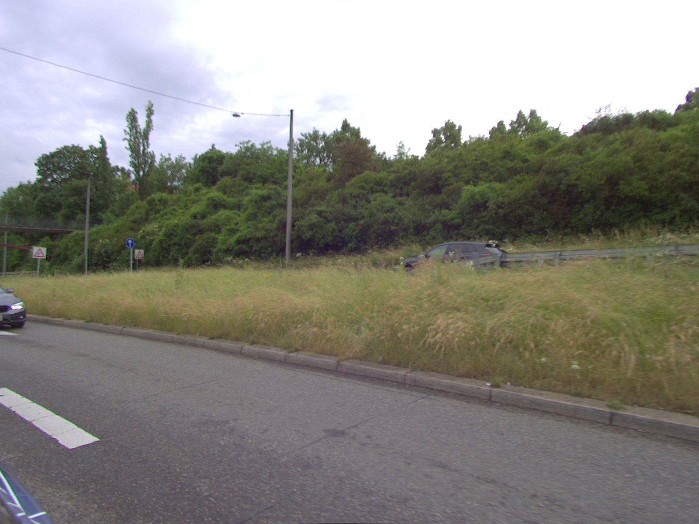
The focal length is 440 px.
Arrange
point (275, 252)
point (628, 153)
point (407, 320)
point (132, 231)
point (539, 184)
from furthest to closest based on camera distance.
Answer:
1. point (132, 231)
2. point (275, 252)
3. point (539, 184)
4. point (628, 153)
5. point (407, 320)

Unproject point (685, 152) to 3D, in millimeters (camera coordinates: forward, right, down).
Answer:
(18508, 14212, -4497)

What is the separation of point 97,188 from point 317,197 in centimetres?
5905

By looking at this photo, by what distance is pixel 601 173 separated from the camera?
19.9m

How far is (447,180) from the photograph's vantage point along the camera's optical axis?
92.0ft

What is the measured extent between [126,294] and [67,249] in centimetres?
5245

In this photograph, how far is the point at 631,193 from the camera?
746 inches

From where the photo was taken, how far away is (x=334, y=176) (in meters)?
40.4

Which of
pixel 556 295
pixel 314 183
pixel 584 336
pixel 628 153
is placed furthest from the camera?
pixel 314 183

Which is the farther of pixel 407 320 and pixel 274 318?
pixel 274 318

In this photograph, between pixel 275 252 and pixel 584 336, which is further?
pixel 275 252

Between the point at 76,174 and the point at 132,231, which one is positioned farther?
the point at 76,174

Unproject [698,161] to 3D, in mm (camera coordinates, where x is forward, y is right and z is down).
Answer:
(17934, 14311, -3999)

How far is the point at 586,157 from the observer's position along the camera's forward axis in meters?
21.8

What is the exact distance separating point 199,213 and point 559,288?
41.4 m

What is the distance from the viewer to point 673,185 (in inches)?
731

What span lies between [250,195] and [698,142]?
122 feet

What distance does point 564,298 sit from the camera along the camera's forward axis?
236 inches

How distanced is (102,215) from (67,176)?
50.4 feet

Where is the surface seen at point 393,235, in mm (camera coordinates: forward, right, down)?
(27525, 2760, -1651)

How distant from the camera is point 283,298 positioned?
26.6 ft

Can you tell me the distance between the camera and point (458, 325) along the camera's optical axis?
5983 mm

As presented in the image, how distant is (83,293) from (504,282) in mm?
12592
